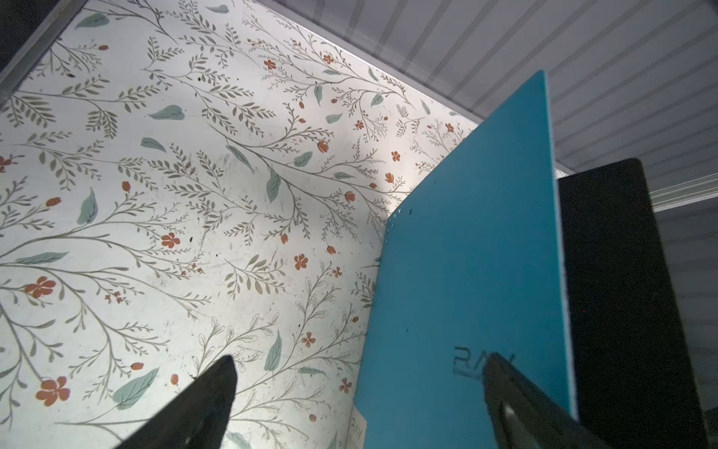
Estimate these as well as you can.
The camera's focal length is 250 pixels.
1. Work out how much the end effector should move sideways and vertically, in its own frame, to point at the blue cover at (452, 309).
right 0.060 meters / down 0.028 meters
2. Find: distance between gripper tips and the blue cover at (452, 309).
0.088 meters
